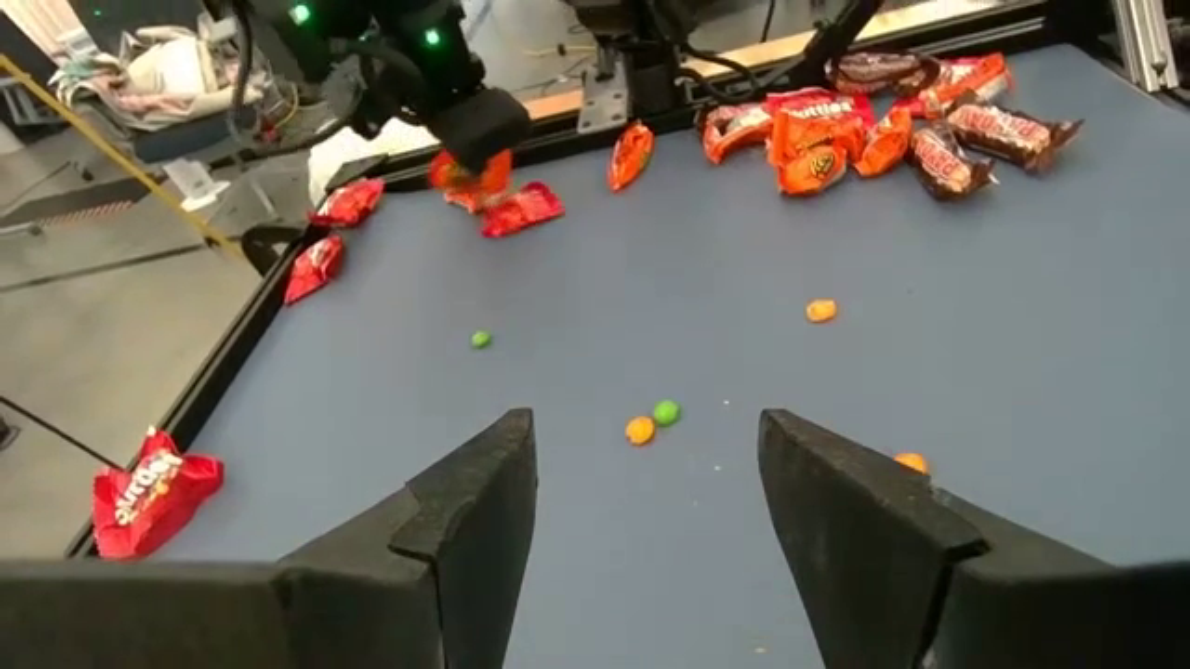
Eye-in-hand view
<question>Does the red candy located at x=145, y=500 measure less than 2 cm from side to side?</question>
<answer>Nope.</answer>
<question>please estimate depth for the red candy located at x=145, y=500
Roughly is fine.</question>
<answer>Approx. 37 cm.</answer>
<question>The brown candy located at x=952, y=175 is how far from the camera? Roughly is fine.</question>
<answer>Approx. 40 cm.</answer>
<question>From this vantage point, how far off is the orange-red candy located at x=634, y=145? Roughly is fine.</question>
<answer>Approx. 55 cm.</answer>
